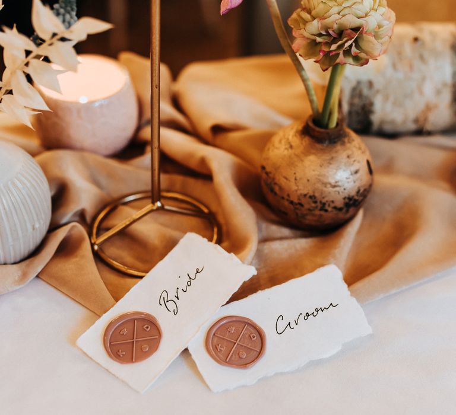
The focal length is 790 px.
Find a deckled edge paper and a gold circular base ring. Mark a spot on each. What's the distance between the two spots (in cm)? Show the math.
Deckled edge paper: pixel (288, 327), depth ≈ 38.9 cm
Gold circular base ring: pixel (145, 211), depth ≈ 44.0 cm
Offset across the image ≈ 9.5 cm
Depth offset = 44.0 - 38.9 = 5.1 cm
Total distance = √(offset across the image² + depth offset²) = √(9.5² + 5.1²) = 10.8 cm
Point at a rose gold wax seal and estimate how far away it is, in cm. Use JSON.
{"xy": [236, 342], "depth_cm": 38.2}
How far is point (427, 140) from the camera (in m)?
0.51
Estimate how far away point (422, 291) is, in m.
0.41
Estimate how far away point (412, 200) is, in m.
0.46
